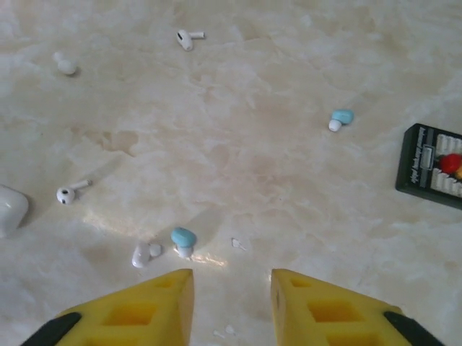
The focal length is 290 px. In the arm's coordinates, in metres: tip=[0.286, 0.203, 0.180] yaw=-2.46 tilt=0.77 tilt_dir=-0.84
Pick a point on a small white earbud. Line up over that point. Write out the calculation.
Small white earbud: at (143, 254)
Where the gripper would land: (241, 275)
Gap right in the picture ≈ -0.085 m
Gap up in the picture ≈ 0.019 m
Picture right, in the arm's axes = (cos(yaw), sin(yaw)) = (cos(-2.46), sin(-2.46)) = (-0.777, -0.630)
Picture up, in the arm's axes = (-sin(yaw), cos(yaw)) = (0.630, -0.777)
Move = gap right · picture right + gap up · picture up = -0.085 · (-0.777, -0.630) + 0.019 · (0.630, -0.777) = (0.078, 0.039) m
Target = tip + move = (0.286, 0.203) + (0.078, 0.039) = (0.364, 0.242) m
Length of the move = √(0.078² + 0.039²) = 0.087 m
Already lined up (within 0.02 m)? 0.087 ≥ 0.02, so no
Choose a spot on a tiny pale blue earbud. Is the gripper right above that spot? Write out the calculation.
Tiny pale blue earbud: at (182, 238)
Where the gripper would land: (241, 275)
Gap right in the picture ≈ -0.050 m
Gap up in the picture ≈ 0.032 m
Picture right, in the arm's axes = (cos(yaw), sin(yaw)) = (cos(-2.46), sin(-2.46)) = (-0.777, -0.630)
Picture up, in the arm's axes = (-sin(yaw), cos(yaw)) = (0.630, -0.777)
Move = gap right · picture right + gap up · picture up = -0.050 · (-0.777, -0.630) + 0.032 · (0.630, -0.777) = (0.059, 0.007) m
Target = tip + move = (0.286, 0.203) + (0.059, 0.007) = (0.345, 0.210) m
Length of the move = √(0.059² + 0.007²) = 0.059 m
Lined up (within 0.02 m)? 0.059 ≥ 0.02, so no
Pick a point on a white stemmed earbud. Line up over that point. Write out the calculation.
White stemmed earbud: at (71, 192)
Where the gripper would land: (241, 275)
Gap right in the picture ≈ -0.159 m
Gap up in the picture ≈ 0.076 m
Picture right, in the arm's axes = (cos(yaw), sin(yaw)) = (cos(-2.46), sin(-2.46)) = (-0.777, -0.630)
Picture up, in the arm's axes = (-sin(yaw), cos(yaw)) = (0.630, -0.777)
Move = gap right · picture right + gap up · picture up = -0.159 · (-0.777, -0.630) + 0.076 · (0.630, -0.777) = (0.171, 0.041) m
Target = tip + move = (0.286, 0.203) + (0.171, 0.041) = (0.457, 0.244) m
Length of the move = √(0.171² + 0.041²) = 0.176 m
Already lined up (within 0.02 m)? 0.176 ≥ 0.02, so no
